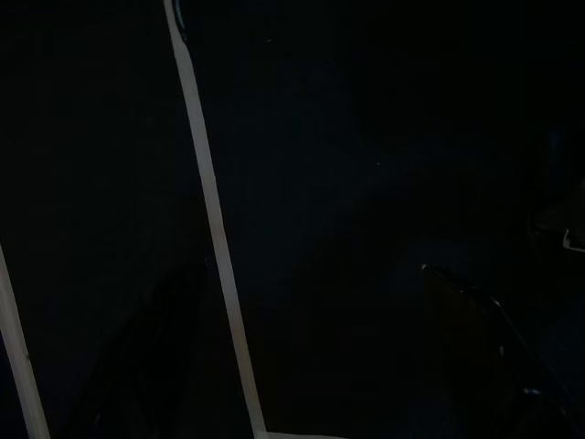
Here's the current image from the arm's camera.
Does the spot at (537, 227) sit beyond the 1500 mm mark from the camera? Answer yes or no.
No
